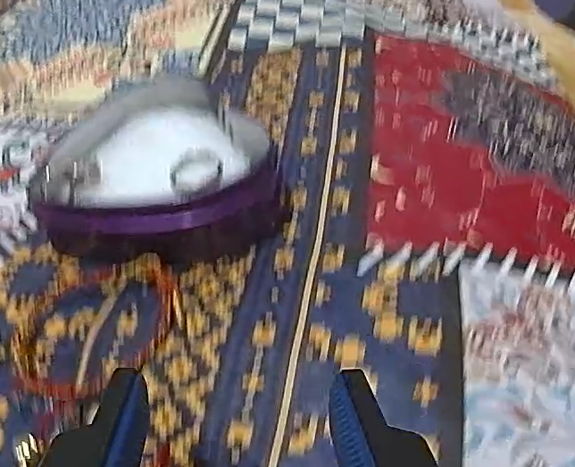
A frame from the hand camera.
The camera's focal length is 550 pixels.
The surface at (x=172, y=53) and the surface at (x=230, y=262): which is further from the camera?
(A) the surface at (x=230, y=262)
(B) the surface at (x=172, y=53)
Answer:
B
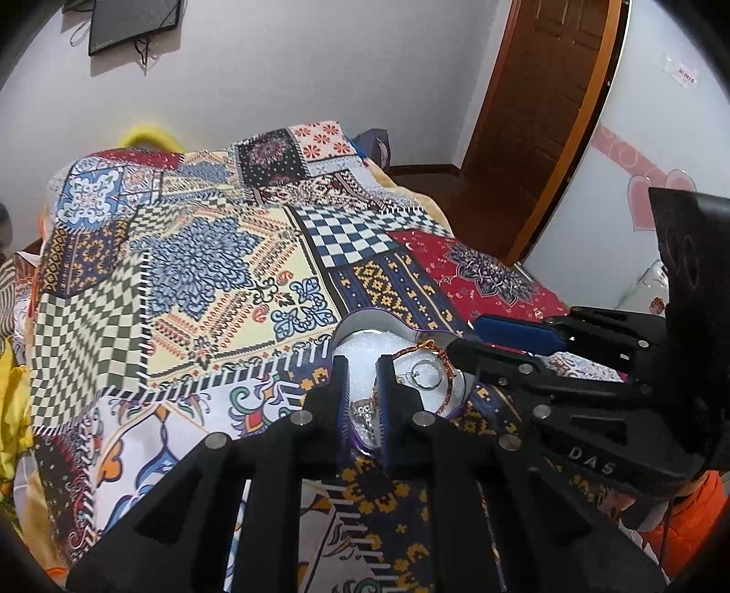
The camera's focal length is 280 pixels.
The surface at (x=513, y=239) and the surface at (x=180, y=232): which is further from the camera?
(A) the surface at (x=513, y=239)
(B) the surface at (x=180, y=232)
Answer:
A
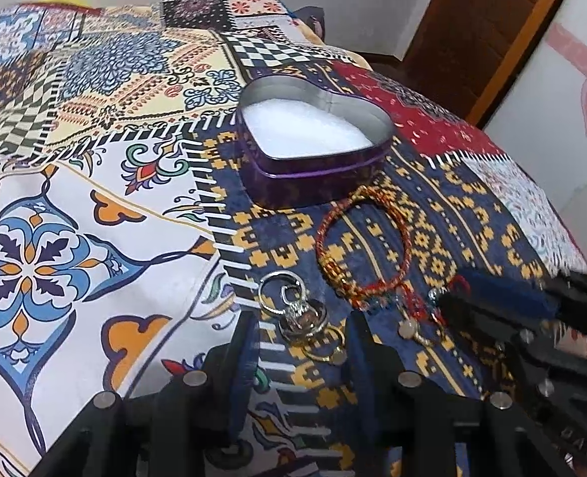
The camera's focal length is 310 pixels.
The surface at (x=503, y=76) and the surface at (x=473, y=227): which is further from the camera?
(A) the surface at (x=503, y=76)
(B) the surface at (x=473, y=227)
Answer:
A
